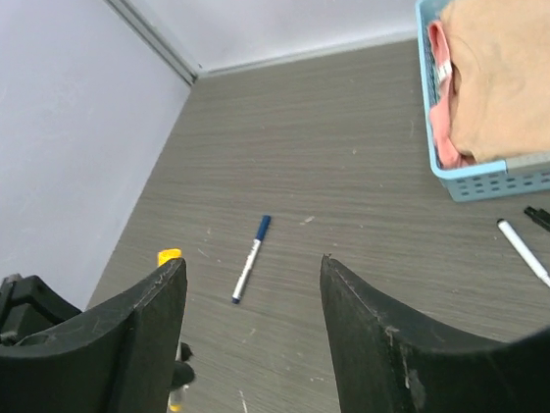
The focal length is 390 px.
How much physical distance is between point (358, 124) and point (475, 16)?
7.72 inches

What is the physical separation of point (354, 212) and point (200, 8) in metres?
0.528

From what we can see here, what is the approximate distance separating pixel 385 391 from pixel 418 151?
49.3cm

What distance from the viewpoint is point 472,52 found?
45.5cm

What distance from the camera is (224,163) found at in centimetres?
72.1

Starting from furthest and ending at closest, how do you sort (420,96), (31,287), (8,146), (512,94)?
(8,146) → (420,96) → (512,94) → (31,287)

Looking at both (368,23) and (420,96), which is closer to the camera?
(420,96)

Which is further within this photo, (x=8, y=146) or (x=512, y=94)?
(x=8, y=146)

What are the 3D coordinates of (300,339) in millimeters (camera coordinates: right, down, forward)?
(32, 167, 480)

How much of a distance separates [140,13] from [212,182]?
42.1cm

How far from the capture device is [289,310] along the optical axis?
1.665 feet

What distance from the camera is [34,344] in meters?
0.066

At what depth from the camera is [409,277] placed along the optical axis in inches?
17.68

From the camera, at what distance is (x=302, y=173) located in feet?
1.999

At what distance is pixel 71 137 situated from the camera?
740 mm

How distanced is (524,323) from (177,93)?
0.838 metres

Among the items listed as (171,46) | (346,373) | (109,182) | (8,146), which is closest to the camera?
(346,373)

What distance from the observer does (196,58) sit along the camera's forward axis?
2.984 ft

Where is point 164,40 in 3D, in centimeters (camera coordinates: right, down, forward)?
(-25.2, -37.7, 86.9)

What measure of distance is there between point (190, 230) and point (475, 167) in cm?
46.4

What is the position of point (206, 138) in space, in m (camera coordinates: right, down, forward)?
(-0.141, -0.139, 0.788)

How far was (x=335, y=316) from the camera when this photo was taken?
0.119 meters

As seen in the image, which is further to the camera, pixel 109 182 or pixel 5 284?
pixel 109 182
